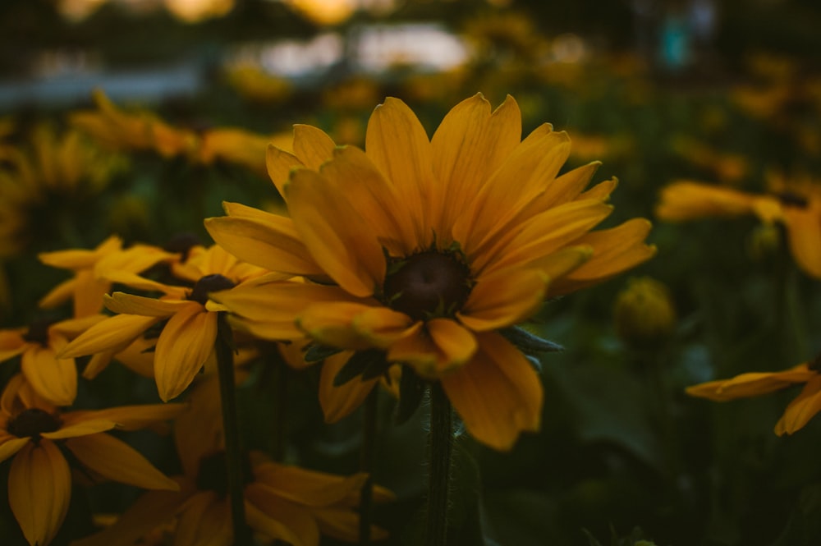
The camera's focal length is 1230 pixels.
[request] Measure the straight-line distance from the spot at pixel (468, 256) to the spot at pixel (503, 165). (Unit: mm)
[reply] That's roughly 22 millimeters.
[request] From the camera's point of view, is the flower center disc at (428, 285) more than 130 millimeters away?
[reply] yes
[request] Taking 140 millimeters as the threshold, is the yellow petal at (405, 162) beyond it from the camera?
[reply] yes
